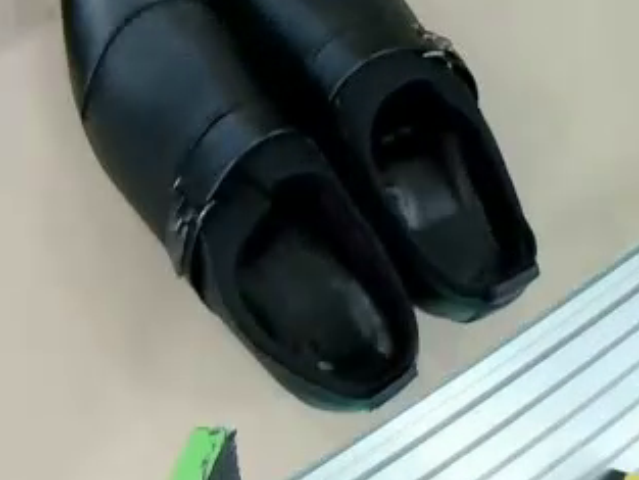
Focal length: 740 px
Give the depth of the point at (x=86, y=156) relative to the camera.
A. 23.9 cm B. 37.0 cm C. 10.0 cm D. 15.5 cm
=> B. 37.0 cm
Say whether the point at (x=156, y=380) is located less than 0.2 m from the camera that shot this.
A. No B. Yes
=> A. No
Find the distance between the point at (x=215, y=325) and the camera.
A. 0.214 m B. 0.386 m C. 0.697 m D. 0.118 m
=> B. 0.386 m
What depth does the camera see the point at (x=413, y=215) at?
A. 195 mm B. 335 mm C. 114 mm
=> B. 335 mm
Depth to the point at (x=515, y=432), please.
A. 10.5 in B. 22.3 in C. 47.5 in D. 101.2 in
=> B. 22.3 in
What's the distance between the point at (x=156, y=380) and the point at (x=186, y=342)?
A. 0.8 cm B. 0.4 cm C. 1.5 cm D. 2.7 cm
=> D. 2.7 cm
